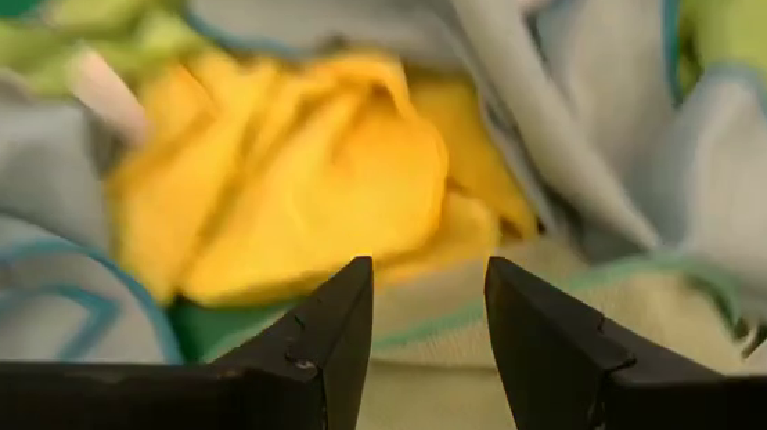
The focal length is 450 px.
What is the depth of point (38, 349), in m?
0.18
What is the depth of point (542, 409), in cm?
7.4
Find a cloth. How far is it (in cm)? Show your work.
Pixel: (327, 141)
Endpoints: (111, 197), (487, 138)
Apparent span = √((487 - 111)² + (197 - 138)²) = 381 px
Physical span ≈ 18.8 cm
Distance from the camera = focal length · physical span / apparent span = 450 · 18.8 / 381 = 22.2 cm
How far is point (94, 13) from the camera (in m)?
0.24
